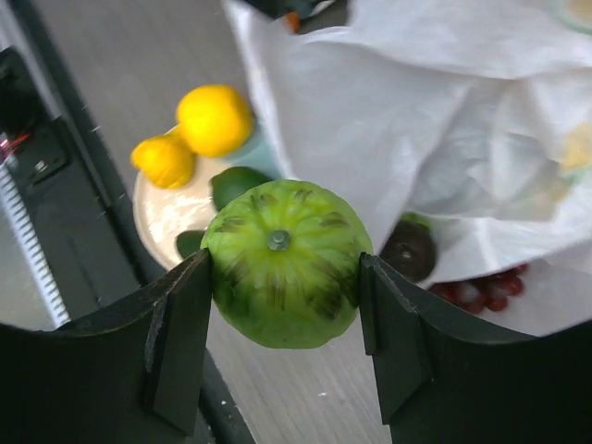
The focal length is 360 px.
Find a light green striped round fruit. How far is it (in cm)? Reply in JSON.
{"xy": [282, 259], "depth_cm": 13.0}
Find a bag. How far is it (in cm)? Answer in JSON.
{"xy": [416, 120], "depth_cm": 32.0}
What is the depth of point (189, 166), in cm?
41.9
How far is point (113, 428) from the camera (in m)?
0.071
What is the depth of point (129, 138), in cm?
47.3
